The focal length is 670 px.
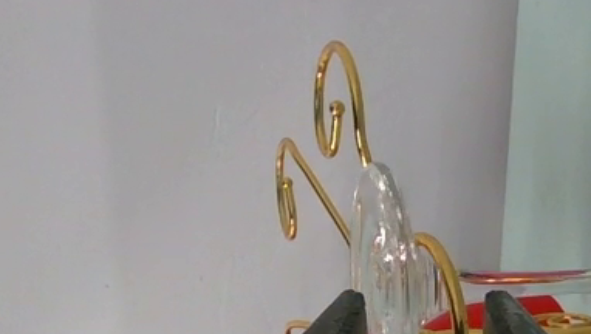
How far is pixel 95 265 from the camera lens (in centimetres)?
73.6

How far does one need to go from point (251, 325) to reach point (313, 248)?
0.114m

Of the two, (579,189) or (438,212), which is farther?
(438,212)

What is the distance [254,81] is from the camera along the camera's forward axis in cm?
73.8

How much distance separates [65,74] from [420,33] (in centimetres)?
37.1

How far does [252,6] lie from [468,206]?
0.344 metres

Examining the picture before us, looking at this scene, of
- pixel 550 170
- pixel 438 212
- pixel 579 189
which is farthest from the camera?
pixel 438 212

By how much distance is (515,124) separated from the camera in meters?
0.748

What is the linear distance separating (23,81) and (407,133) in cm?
39.5

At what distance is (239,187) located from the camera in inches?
29.64

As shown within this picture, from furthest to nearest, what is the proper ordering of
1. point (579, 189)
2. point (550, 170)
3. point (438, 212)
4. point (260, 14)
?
point (438, 212) → point (260, 14) → point (550, 170) → point (579, 189)

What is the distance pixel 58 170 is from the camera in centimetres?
71.4

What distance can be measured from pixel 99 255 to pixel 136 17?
245 mm

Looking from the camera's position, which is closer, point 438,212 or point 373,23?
point 373,23

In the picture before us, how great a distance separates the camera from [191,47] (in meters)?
0.721

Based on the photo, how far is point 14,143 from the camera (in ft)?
2.304

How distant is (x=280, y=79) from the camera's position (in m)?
0.743

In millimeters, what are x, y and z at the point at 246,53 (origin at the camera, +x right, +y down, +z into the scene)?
(-46, -118, 732)

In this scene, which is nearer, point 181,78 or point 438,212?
point 181,78

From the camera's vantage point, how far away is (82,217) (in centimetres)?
72.6

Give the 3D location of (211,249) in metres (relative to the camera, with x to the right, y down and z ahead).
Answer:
(-0.088, 0.092, 0.757)

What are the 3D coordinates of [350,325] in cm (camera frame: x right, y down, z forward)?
(1.0, 2.7, 11.4)

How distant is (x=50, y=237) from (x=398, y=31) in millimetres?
425
